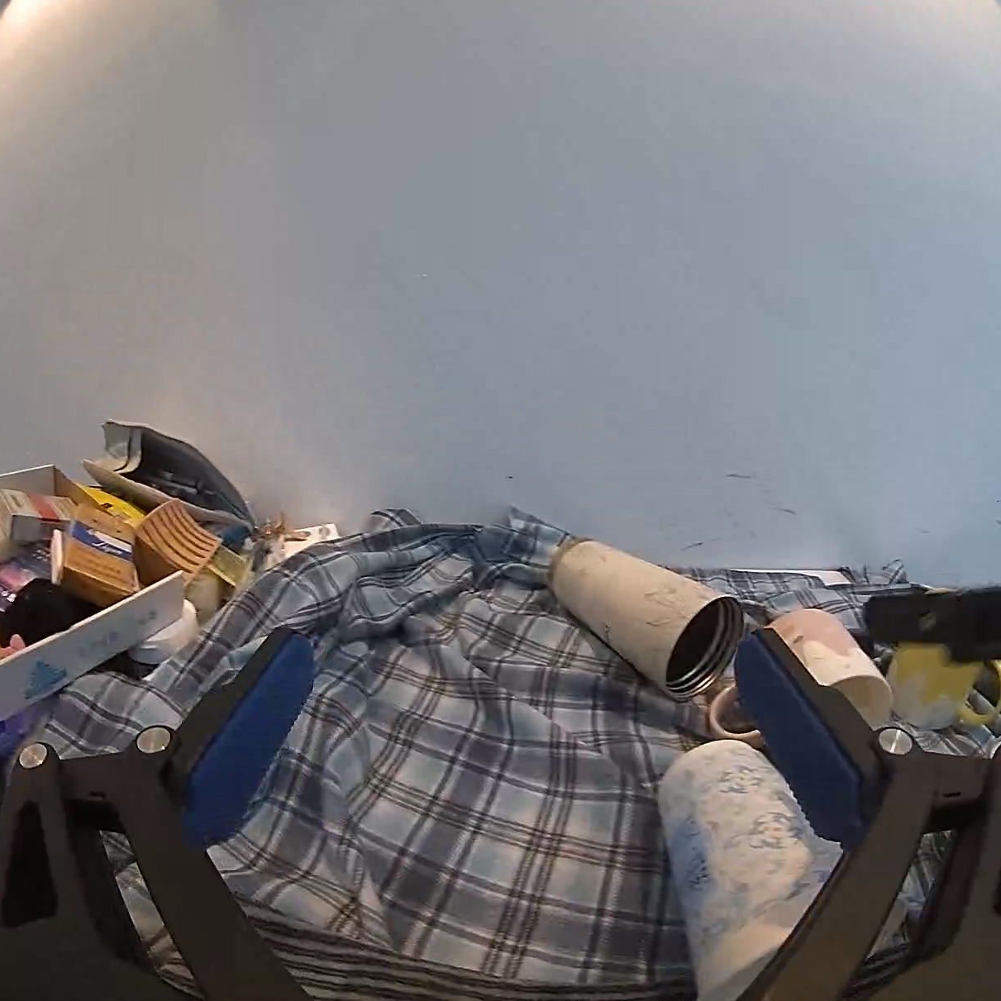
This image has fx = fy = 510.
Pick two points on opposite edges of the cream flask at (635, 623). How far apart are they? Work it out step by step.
Real span ≈ 7.4 cm
Endpoints: (620, 657), (661, 567)
Span in the image = √((661 - 620)² + (657 - 567)²) = 99 px
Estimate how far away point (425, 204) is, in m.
0.462
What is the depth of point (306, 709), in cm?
26.3
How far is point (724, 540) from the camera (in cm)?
56.0
